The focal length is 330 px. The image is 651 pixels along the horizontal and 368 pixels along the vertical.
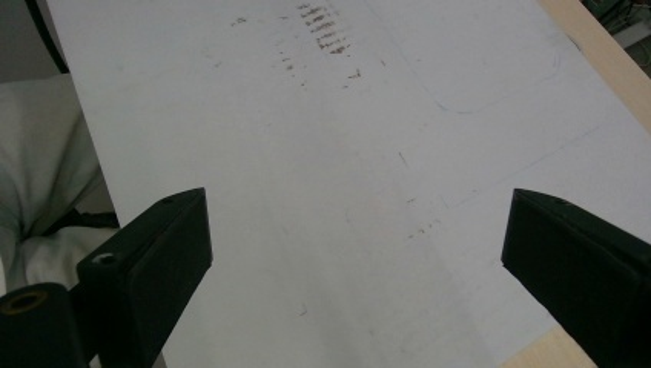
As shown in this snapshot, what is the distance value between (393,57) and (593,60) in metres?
0.27

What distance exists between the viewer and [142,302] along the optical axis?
63 millimetres

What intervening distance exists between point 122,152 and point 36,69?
3.453ft

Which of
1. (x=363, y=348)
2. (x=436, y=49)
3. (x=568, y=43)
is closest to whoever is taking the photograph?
(x=363, y=348)

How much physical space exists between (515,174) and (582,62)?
18.2cm

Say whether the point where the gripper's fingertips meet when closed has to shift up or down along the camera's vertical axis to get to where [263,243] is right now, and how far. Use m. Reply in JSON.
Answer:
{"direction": "down", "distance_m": 0.038}

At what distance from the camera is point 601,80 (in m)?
0.37

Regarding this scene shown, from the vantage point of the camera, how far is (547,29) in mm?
387

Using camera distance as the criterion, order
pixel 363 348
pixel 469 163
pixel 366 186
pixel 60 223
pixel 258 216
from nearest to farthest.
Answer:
pixel 363 348 < pixel 258 216 < pixel 366 186 < pixel 469 163 < pixel 60 223

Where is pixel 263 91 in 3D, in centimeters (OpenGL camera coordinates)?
(-5.7, 8.8, -31.3)

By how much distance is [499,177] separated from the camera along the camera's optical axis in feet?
1.02

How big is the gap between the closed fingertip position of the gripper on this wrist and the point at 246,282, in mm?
171

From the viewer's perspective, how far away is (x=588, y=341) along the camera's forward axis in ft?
0.23

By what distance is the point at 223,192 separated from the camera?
0.28 meters

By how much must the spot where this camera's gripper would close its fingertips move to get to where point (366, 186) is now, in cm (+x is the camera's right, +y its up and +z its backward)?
(2.8, 0.7, -18.0)

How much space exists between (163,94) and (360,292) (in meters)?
0.24

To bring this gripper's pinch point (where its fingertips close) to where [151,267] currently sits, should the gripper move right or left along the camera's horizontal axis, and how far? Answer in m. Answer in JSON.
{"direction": "left", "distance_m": 0.043}

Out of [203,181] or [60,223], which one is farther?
[60,223]

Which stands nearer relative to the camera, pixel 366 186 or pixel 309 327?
pixel 309 327

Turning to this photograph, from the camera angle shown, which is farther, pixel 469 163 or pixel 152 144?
pixel 469 163

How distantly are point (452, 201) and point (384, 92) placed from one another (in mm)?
123

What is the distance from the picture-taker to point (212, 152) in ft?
0.94

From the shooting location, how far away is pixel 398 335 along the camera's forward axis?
0.835 ft

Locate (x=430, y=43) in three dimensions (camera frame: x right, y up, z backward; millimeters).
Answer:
(115, 153, -358)

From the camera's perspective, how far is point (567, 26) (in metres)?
0.42

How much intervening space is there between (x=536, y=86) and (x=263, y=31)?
0.29m

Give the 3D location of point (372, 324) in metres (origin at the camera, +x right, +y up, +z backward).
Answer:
(0.037, -0.107, -0.255)
